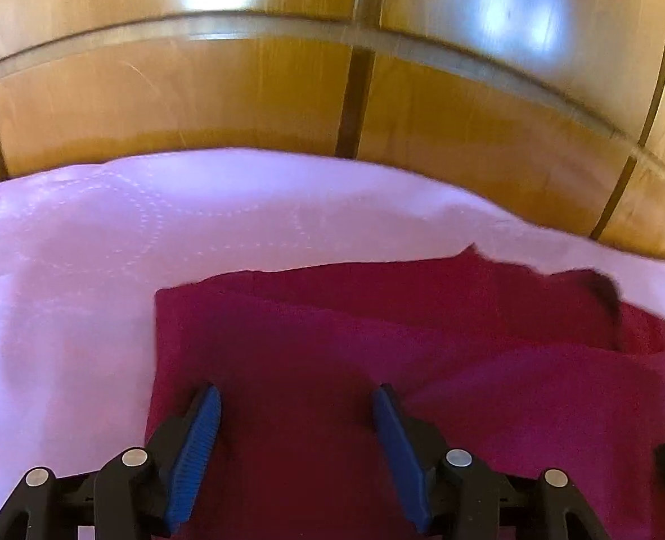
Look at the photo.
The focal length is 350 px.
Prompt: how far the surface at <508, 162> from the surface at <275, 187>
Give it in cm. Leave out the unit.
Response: 24.0

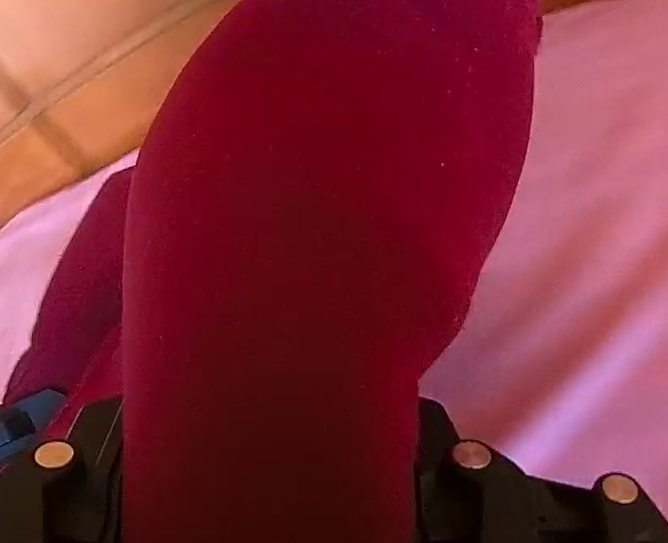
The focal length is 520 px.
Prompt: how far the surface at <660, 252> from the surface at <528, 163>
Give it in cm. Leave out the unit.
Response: 10.3

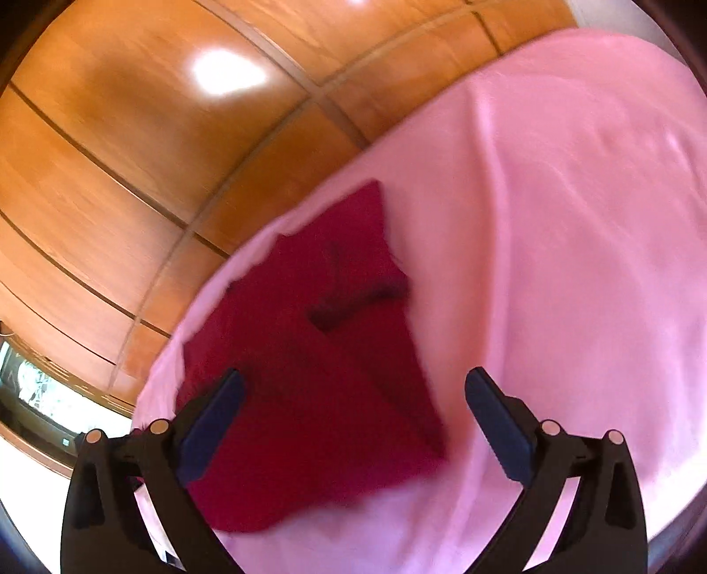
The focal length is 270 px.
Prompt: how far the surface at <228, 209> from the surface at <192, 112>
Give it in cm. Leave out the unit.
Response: 24.4

